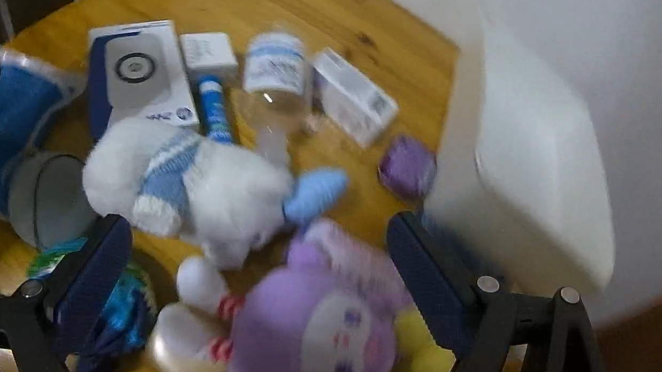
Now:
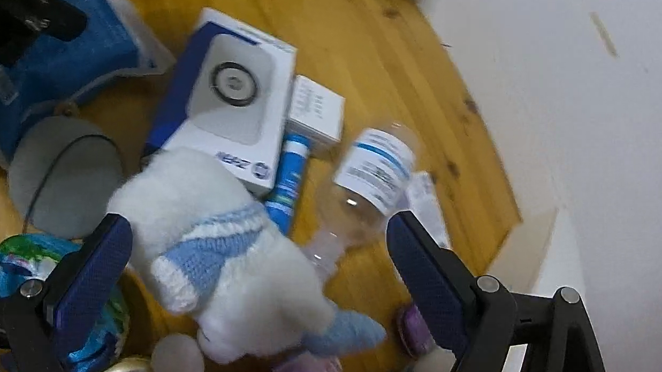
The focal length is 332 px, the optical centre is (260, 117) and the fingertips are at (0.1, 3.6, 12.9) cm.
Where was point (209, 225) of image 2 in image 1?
[157, 156]
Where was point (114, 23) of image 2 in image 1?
[30, 76]
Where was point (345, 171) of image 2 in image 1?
[249, 79]
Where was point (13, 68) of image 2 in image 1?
out of view
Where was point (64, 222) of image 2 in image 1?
[64, 228]
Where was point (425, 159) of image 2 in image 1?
[330, 43]
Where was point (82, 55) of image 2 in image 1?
[19, 107]
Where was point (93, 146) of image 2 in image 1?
[58, 164]
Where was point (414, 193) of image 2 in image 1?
[324, 69]
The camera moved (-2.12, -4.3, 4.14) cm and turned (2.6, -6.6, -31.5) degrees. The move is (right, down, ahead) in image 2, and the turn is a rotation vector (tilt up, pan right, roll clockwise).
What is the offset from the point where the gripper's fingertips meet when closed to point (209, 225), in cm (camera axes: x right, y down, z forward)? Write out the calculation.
Same point in image 1: (157, 156)
Lens distortion: small
Without the rotation = (157, 156) rotated by (-2.6, 6.6, 31.5) degrees = (187, 121)
Parallax in y = 121 - 225 = -104 px
Pixels from centre = 121 - 117 = 4 px
Depth = (focal length * move down - pixels from centre * move ahead) / parallax = (332 * (-4.3) - 4 * 4.14) / (-104) = (-1427.6 - 16.56) / (-104) = -1444.16 / (-104) = 13.9 cm
Right of the camera: about -2.2 cm
Down from the camera: about 4.8 cm
From the fingertips = (right, down, depth) - fingertips = (-2.2, 4.8, 13.9) - (0.1, 3.6, 12.9) = (-2.3, 1.2, 1.0) cm
If I closed now, would that point be between the fingertips? maybe
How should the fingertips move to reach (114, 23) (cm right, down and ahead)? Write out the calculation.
Same point in image 1: (30, 76)
Lens distortion: too large to triangulate
Depth: about 18.2 cm
Right of the camera: about -8.8 cm
Down from the camera: about -5.7 cm
From the fingertips = (right, down, depth) - fingertips = (-8.8, -5.7, 18.2) - (0.1, 3.6, 12.9) = (-8.9, -9.3, 5.3) cm
If I closed now, would that point be between the fingertips? no
